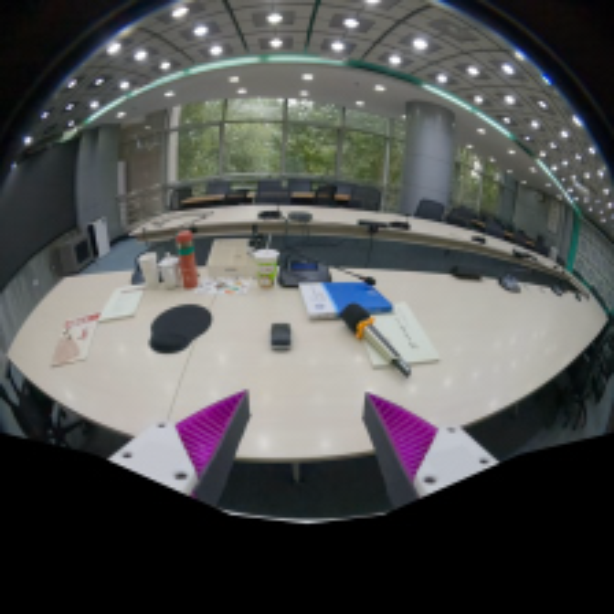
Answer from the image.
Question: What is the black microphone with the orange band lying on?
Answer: It is lying partly on a pale notebook or pad of paper on the table.

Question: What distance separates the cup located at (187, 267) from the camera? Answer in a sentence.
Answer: It's roughly 32.4 inches from the lens.

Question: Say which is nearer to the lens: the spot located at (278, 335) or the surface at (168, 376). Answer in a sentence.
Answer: That's the surface at (168, 376).

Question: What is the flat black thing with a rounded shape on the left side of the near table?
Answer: A mouse pad

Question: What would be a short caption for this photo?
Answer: Robot gripper facing a cluttered meeting room table

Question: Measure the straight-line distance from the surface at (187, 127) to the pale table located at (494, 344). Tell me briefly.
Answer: Roughly 248.7 inches.

